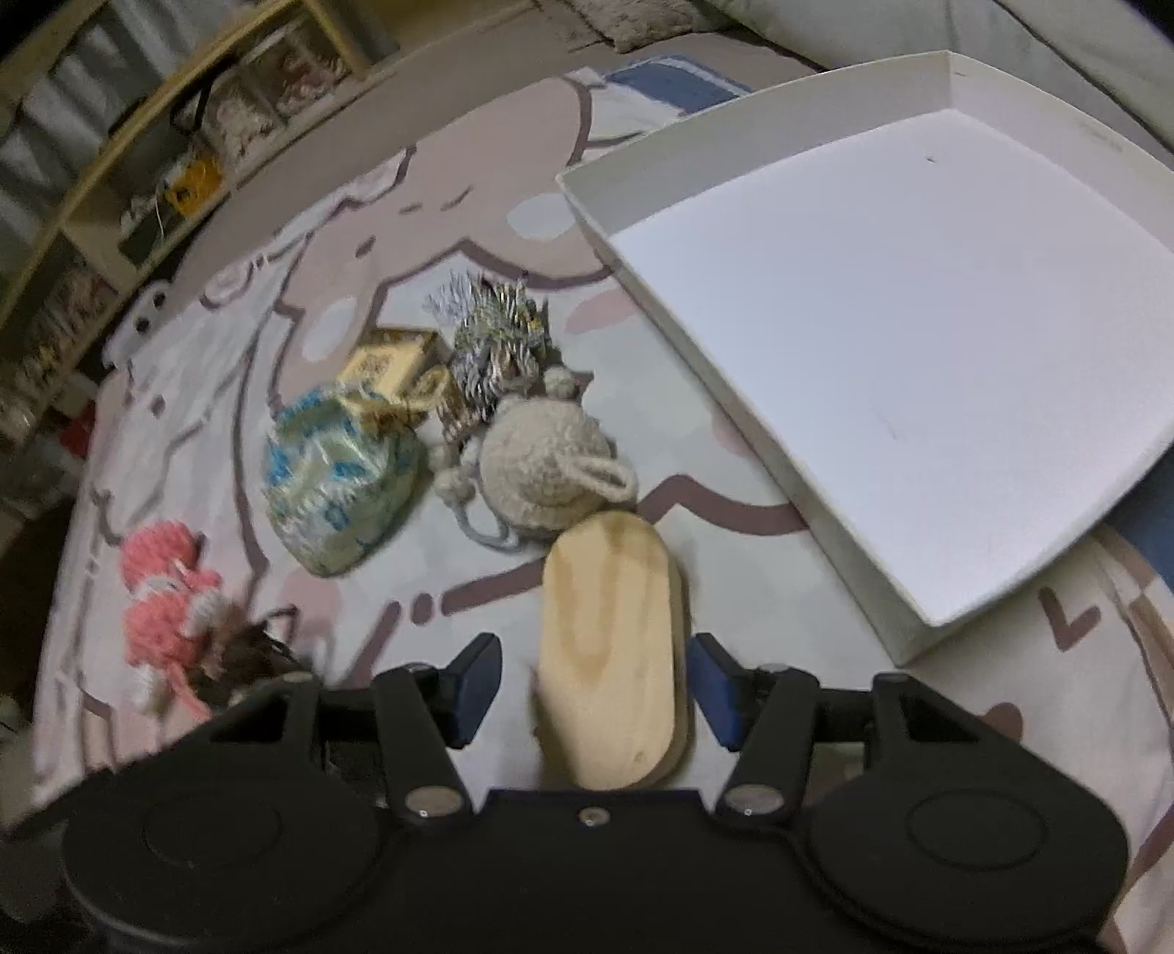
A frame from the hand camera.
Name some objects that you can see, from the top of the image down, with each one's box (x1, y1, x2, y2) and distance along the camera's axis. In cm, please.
white box lid: [564, 54, 1174, 627]; 19.8 cm
clear plastic container: [203, 73, 281, 170]; 71.7 cm
silver tinsel pom-pom: [425, 273, 553, 423]; 23.8 cm
small yellow box: [338, 328, 442, 401]; 26.6 cm
beige crocheted toy: [432, 366, 637, 550]; 17.2 cm
blue floral pouch: [264, 383, 424, 576]; 22.6 cm
wooden oval block: [537, 511, 687, 790]; 15.7 cm
pink crocheted doll: [121, 522, 229, 718]; 22.7 cm

